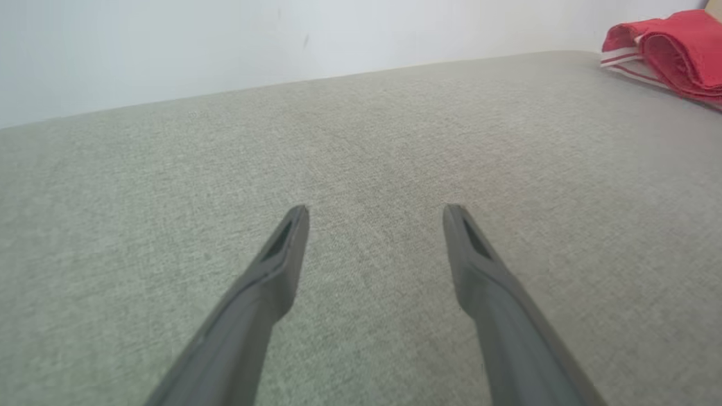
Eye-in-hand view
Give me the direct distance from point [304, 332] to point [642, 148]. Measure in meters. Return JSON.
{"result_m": 0.258}
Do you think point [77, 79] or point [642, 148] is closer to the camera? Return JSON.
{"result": "point [642, 148]"}
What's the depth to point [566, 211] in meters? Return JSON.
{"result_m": 0.163}
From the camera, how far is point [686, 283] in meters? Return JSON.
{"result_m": 0.134}
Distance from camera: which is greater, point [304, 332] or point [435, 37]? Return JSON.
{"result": "point [435, 37]"}
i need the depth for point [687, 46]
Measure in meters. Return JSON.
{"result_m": 0.301}
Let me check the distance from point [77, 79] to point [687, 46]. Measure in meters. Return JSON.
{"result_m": 0.635}
